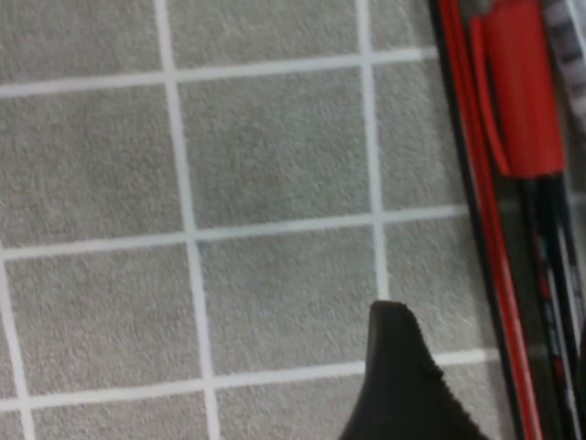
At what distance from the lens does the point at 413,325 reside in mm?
101

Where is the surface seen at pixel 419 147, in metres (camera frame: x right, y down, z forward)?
(0.034, -0.021, 0.142)

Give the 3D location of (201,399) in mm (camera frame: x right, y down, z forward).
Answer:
(-23, 46, 149)

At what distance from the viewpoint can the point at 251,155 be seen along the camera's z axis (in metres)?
0.141

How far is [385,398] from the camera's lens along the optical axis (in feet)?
0.247

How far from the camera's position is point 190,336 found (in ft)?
0.481

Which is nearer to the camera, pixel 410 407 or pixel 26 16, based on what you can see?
pixel 410 407

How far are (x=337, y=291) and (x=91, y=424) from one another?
0.074 m

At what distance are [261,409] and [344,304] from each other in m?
0.036

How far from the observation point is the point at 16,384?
0.147m

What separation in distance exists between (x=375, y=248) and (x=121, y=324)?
6.9cm

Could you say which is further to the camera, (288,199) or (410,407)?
(288,199)

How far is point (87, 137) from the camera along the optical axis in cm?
13.9

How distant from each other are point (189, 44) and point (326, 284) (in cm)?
7.0

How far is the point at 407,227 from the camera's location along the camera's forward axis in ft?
0.475

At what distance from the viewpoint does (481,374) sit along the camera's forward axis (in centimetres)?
15.0

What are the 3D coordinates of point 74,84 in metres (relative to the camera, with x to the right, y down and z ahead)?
(-0.052, -0.035, 0.138)

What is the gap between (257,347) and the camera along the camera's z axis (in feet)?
0.484

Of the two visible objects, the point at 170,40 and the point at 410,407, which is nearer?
the point at 410,407

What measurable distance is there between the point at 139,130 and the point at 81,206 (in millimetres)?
24

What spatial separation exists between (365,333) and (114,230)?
2.79 inches
